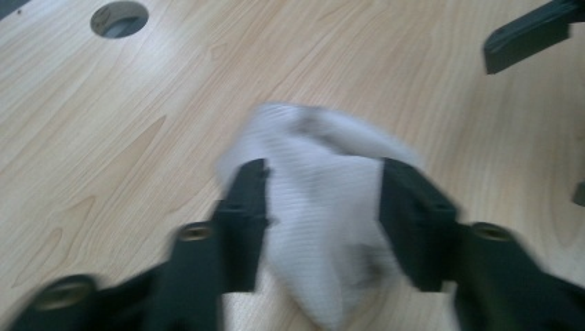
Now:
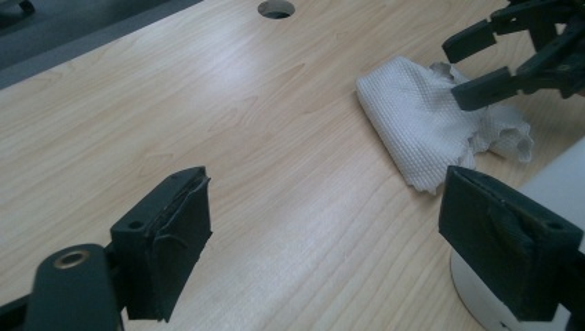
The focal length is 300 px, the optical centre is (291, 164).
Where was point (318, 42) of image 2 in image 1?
[184, 70]
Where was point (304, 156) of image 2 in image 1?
hidden
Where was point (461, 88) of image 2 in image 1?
moved
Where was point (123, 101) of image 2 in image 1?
out of view
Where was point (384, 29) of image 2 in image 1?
[279, 29]
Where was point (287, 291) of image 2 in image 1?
out of view
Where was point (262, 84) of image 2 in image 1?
[102, 170]
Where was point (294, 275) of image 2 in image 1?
out of view
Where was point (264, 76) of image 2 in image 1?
[104, 153]
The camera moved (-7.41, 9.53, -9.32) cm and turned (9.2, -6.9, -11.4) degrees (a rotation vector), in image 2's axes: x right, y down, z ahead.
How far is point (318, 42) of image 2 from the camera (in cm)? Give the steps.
Same point in image 1: (184, 70)
Lens distortion: small
With the camera's turn undone = (184, 70) rotated by (-9.2, 6.9, 11.4) degrees = (241, 108)
Parallax in x = 241 − 318 = -77 px
Pixels from centre = 241 − 291 = -50 px
Depth = (focal length × move right − pixels from centre × move ahead) ÷ parallax = (300 × (-7.41) − (-50) × (-9.32)) ÷ (-77) = (-2223 − 466) ÷ (-77) = -2689 ÷ (-77) = 34.9 cm
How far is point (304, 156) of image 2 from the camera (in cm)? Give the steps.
Same point in image 1: hidden, so can't triangulate
Estimated depth ≈ 25.4 cm
